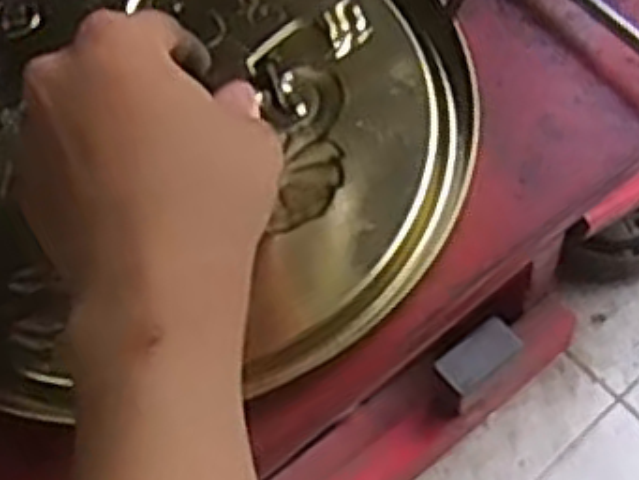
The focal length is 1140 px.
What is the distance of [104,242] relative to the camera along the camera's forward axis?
319 millimetres

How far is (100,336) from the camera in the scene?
0.30m

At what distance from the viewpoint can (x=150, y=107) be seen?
346 millimetres

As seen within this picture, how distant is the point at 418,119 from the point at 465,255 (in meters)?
0.06

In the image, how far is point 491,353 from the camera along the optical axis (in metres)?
0.80

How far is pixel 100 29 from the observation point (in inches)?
14.22

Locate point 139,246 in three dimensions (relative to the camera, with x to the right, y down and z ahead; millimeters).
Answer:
(-49, 2, 315)

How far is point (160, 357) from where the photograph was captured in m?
0.30

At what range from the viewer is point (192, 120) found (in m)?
0.35

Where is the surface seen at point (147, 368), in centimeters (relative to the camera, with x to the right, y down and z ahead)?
(-4.4, 3.3, 29.5)

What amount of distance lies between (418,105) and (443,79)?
0.01 m

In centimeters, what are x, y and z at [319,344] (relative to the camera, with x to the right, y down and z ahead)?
(0.0, 4.1, 44.6)

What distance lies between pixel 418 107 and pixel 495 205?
5.5cm

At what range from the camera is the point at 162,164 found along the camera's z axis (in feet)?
1.09

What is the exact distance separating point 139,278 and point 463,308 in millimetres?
165

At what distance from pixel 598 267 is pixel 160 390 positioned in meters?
0.68

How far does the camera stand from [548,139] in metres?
0.46

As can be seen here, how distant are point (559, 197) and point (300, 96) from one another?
11.5 cm
